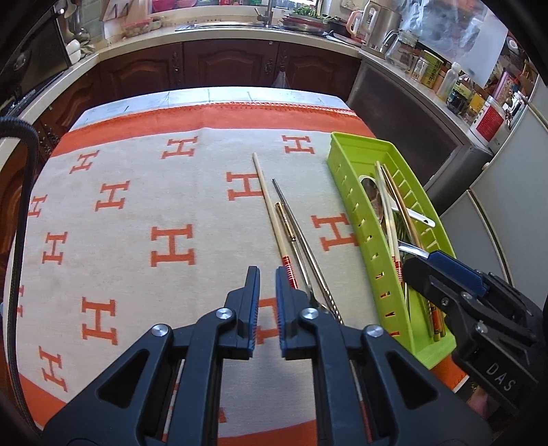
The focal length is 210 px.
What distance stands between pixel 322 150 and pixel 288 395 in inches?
12.55

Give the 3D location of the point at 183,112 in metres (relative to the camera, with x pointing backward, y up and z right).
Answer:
(-0.326, 0.184, -0.153)

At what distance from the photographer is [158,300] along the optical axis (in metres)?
0.160

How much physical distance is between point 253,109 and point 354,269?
0.316 metres

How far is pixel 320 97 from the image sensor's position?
449 mm

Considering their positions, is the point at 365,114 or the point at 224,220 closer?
the point at 224,220

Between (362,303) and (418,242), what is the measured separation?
0.338ft

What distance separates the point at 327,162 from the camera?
0.960 feet

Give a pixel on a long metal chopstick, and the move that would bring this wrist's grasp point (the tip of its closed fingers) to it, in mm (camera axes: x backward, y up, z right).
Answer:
(300, 234), offset (-87, 14, 33)

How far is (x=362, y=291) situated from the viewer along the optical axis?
192mm

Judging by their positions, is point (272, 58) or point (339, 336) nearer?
point (339, 336)

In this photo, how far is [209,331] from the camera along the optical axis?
6.7cm

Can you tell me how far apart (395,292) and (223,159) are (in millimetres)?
250

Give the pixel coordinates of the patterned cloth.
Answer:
[137, 206]

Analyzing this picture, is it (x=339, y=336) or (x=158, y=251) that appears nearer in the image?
(x=339, y=336)

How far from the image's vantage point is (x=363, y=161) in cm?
30.4

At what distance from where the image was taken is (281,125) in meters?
0.334

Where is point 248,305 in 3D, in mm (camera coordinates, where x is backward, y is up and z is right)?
(-86, -40, -9)

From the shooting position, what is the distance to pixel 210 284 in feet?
0.584
